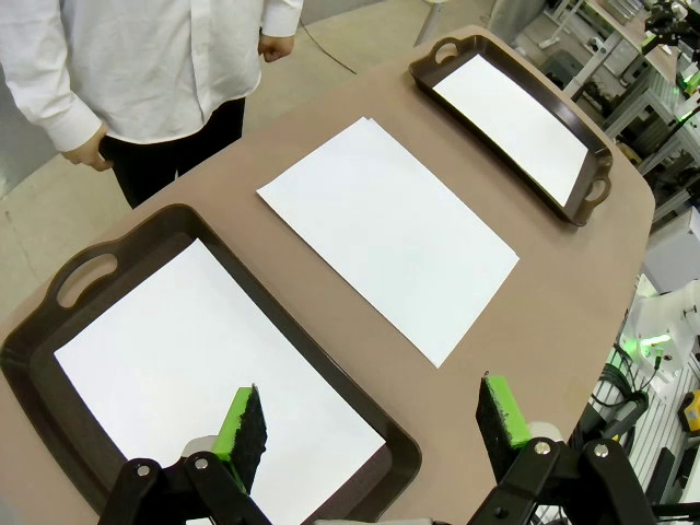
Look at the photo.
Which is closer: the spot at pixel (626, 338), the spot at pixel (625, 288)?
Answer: The spot at pixel (625, 288).
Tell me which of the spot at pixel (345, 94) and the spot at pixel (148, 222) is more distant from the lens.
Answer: The spot at pixel (345, 94).
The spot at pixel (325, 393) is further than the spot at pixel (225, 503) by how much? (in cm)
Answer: Around 31.6 centimeters.
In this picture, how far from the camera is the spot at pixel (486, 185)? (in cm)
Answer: Around 56.7 centimeters.
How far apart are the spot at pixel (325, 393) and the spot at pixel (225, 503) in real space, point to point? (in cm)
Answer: Around 32.6 centimeters.
